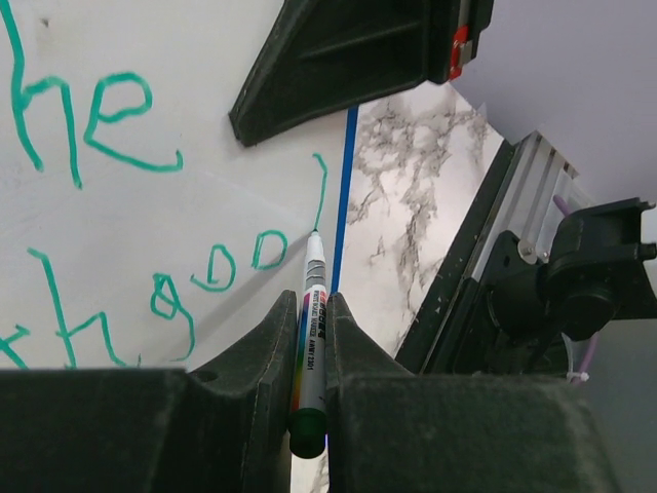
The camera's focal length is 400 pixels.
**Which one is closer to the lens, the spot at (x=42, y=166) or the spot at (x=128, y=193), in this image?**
spot at (x=42, y=166)

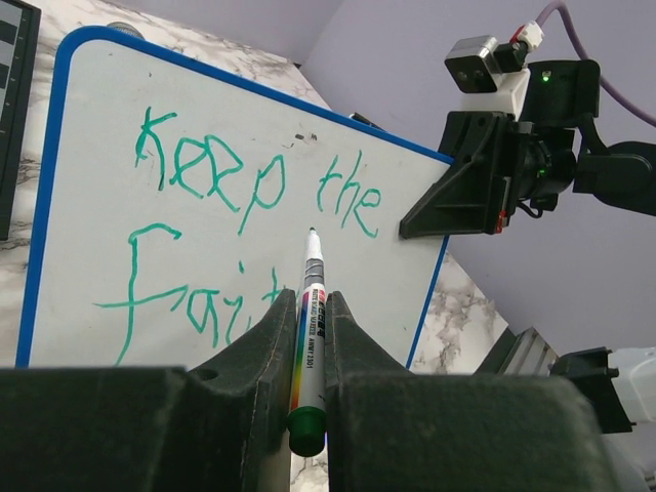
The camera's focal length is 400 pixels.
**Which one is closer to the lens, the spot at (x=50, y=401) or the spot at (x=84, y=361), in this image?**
spot at (x=50, y=401)

